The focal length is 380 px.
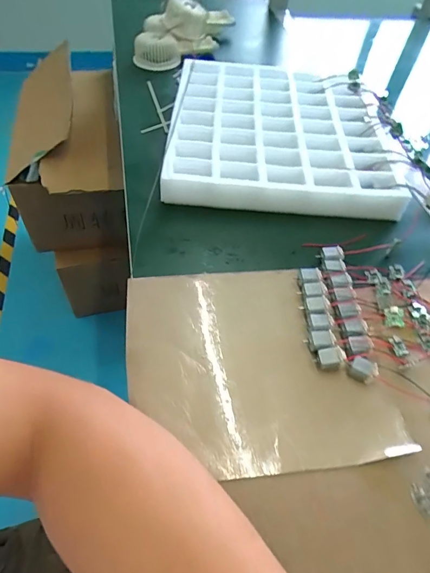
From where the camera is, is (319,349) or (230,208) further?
(230,208)

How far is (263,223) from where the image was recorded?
0.473 metres

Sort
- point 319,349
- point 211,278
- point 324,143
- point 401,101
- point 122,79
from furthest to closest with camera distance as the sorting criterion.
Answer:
point 401,101 → point 122,79 → point 324,143 → point 211,278 → point 319,349

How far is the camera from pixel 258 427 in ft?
1.059

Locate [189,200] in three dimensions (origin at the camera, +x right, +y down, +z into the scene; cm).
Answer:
(-3.2, -10.9, 47.7)

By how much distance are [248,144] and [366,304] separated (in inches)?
10.35

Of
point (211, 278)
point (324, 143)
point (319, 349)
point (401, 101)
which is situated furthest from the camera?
point (401, 101)

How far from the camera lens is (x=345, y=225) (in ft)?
1.613

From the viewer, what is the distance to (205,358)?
14.08 inches

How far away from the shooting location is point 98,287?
46.32 inches

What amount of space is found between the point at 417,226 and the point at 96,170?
67.1 centimetres

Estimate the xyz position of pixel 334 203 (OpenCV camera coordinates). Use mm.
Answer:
(151, -105, 478)

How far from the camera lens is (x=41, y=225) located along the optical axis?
105.8 cm

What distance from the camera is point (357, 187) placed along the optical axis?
46.6 centimetres

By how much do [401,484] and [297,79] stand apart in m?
0.600

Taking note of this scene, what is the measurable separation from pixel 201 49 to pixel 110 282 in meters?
0.688

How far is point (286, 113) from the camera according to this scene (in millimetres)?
565

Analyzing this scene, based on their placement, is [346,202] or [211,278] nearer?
[211,278]

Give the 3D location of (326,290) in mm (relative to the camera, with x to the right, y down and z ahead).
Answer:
(118, 4, 397)

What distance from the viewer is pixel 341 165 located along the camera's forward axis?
1.630ft

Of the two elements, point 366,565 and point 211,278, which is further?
point 211,278

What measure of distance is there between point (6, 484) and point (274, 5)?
41.98 inches

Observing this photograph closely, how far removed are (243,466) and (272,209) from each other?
0.310 meters
